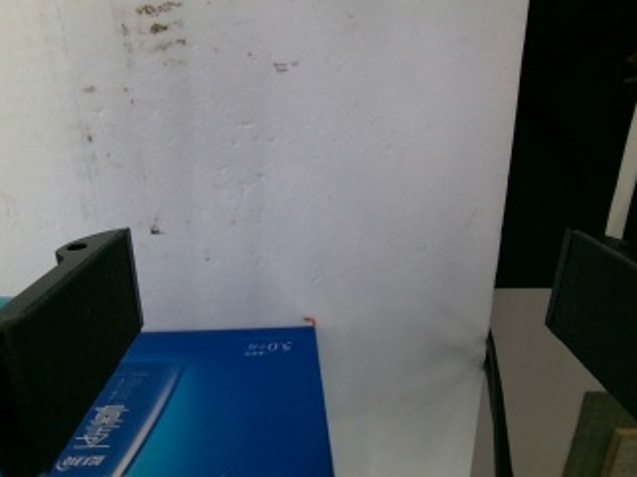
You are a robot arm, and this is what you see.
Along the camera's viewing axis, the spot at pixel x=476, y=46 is 28.7 centimeters out.
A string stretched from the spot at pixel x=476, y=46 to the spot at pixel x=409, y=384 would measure 26.1 centimeters.
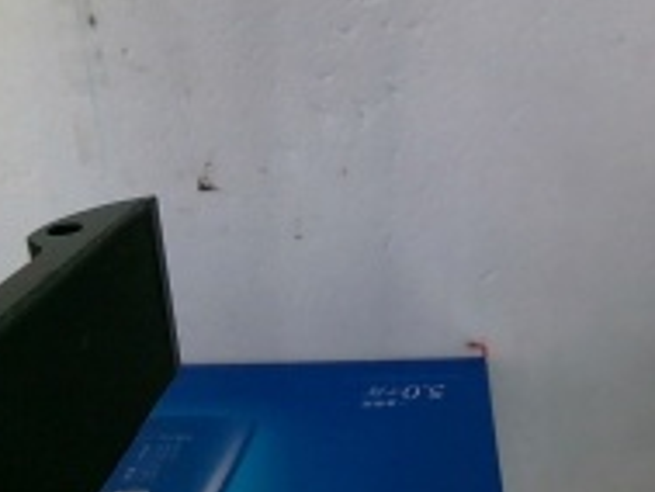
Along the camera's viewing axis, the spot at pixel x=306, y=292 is 32.8 centimeters out.
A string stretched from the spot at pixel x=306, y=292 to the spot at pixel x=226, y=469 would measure 8.2 centimeters.
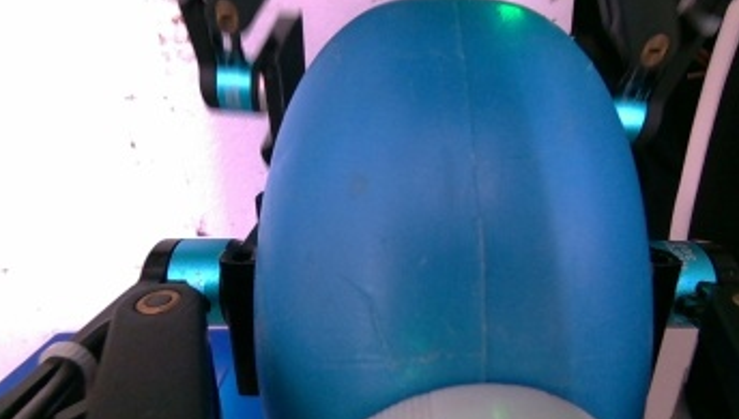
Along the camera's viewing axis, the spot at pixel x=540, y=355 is 6.2 centimeters out.
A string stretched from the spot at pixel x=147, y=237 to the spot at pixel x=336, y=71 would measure 31.1 centimeters.
